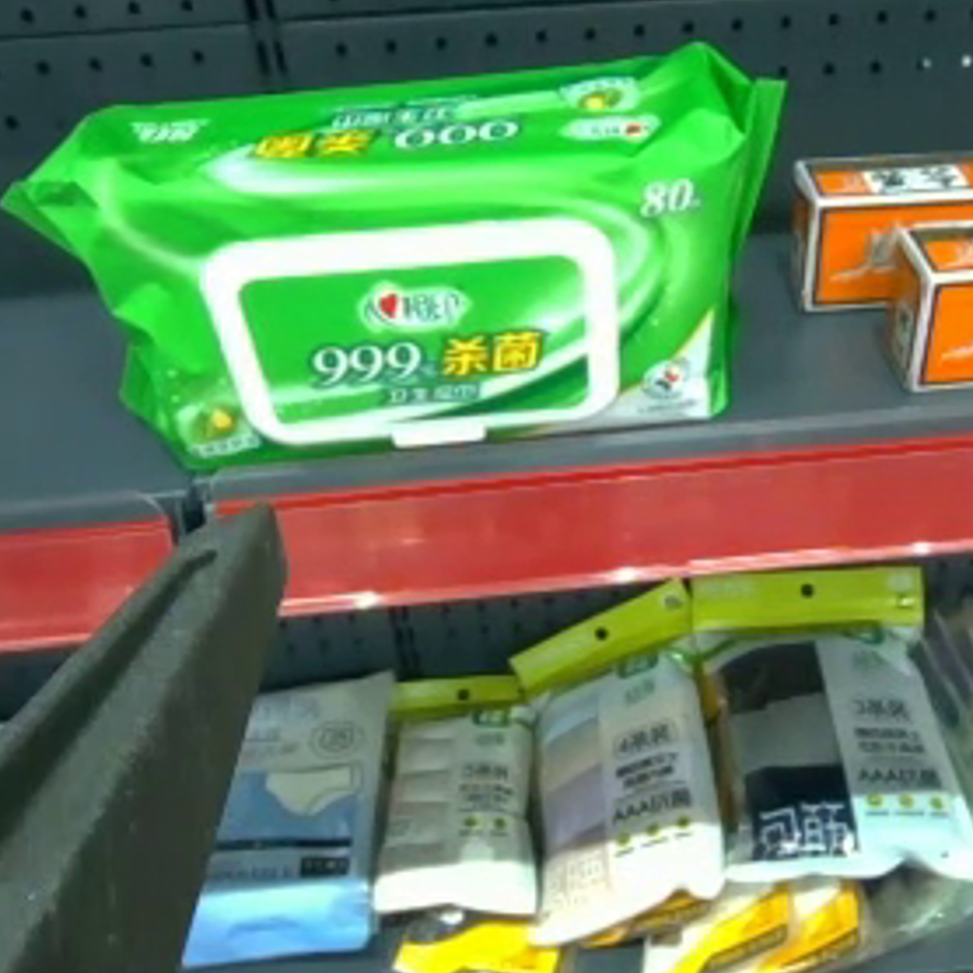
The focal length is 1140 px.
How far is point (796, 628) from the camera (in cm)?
80.1
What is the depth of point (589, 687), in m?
0.790
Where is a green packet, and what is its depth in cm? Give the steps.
Location: (411, 264)
Opposite edges: (103, 297), (747, 226)
Span in pixels = √((747 − 103)² + (297 − 226)²) = 648 px
Physical span ≈ 18.8 cm
Distance from the camera = focal length × physical span ÷ span in pixels = 1140 × 18.8 ÷ 648 = 33.1 cm
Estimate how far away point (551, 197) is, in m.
0.315
